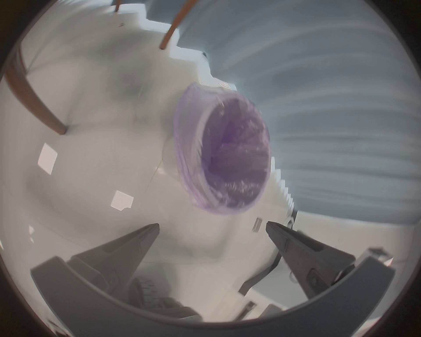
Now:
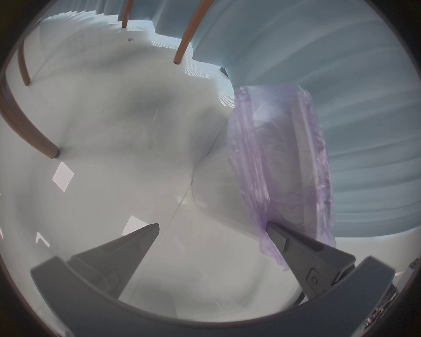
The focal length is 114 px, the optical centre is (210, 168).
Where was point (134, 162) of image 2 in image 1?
[126, 132]
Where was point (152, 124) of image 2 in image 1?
[140, 104]
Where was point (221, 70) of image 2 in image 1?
[203, 54]
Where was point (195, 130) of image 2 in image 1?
[173, 108]
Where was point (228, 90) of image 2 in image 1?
[206, 72]
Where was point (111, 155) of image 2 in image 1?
[108, 128]
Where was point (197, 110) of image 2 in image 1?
[176, 91]
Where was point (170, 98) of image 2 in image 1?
[154, 81]
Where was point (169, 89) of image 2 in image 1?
[153, 73]
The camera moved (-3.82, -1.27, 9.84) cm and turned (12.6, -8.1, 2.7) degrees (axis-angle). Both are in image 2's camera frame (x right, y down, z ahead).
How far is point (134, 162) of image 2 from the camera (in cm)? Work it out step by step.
Same point in image 1: (126, 132)
Lens distortion: too large to triangulate
Depth by eye ~ 21.2 cm
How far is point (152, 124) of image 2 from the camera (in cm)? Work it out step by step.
Same point in image 1: (140, 104)
Lens distortion: too large to triangulate
Depth by eye ~ 24.0 cm
